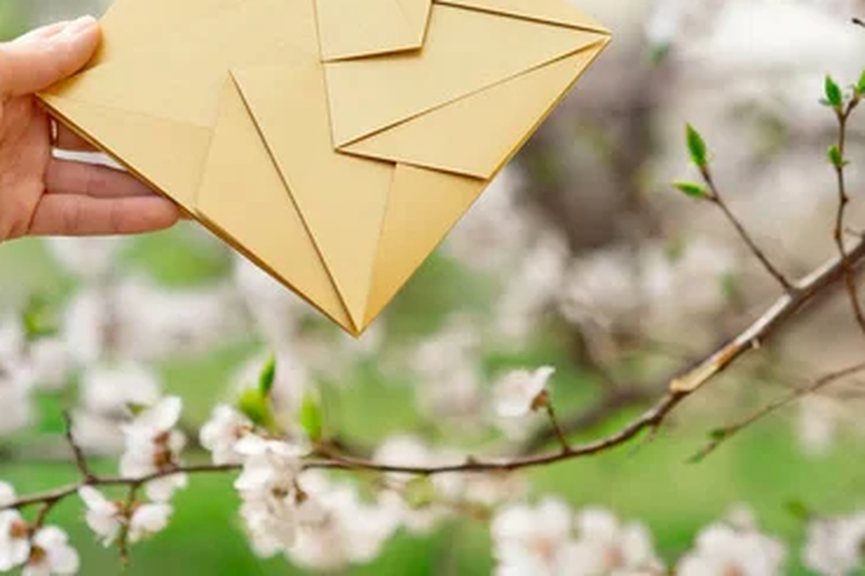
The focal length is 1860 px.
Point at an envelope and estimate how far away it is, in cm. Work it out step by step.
Position in the image: (324, 69)
Opposite edges: (48, 92), (573, 83)
Size in the image = sqrt((573 - 48)^2 + (92 - 83)^2) = 525 px
True size: about 17.7 cm
Depth = focal length * true size / size in the image = 1860 * 17.7 / 525 = 62.7 cm
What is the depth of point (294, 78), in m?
0.624
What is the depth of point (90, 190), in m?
0.678
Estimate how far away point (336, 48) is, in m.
0.627
